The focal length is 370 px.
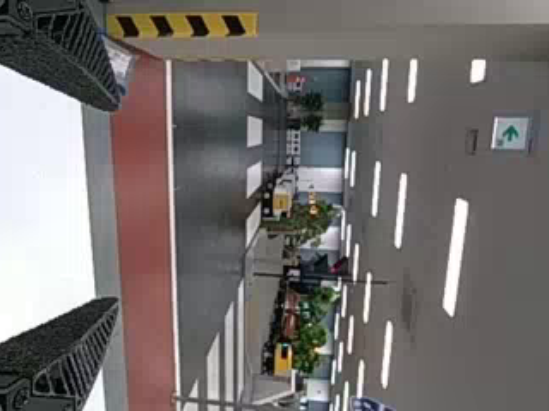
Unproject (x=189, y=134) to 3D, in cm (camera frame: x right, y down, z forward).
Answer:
(-80.1, -67.0, 347.5)

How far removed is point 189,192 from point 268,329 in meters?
7.68

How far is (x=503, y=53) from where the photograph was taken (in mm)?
2271

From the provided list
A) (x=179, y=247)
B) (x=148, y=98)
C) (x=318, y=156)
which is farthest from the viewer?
(x=318, y=156)

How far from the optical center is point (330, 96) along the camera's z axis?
47.356 feet

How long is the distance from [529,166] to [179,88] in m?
2.81

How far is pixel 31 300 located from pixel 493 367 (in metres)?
3.68

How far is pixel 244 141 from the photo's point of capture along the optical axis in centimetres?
630.8

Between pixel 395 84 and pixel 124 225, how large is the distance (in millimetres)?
6394

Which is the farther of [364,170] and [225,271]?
[364,170]

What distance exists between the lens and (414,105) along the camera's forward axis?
593.6cm

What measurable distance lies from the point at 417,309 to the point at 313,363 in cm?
577.1

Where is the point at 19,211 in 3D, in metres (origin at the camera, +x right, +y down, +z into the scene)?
(-0.266, 0.006, 0.379)

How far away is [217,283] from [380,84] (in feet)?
21.59

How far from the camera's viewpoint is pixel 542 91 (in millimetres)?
2634

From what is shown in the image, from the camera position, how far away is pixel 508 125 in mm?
2685

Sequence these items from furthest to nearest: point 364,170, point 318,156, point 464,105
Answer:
point 318,156 → point 364,170 → point 464,105

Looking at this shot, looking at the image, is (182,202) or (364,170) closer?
(182,202)

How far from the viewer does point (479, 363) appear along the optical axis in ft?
11.13

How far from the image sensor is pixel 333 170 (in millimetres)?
14711

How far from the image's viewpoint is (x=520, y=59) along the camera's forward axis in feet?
7.83

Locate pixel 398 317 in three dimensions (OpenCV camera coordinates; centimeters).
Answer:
(207.2, 187.9, 624.9)

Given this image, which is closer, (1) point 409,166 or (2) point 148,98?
(2) point 148,98
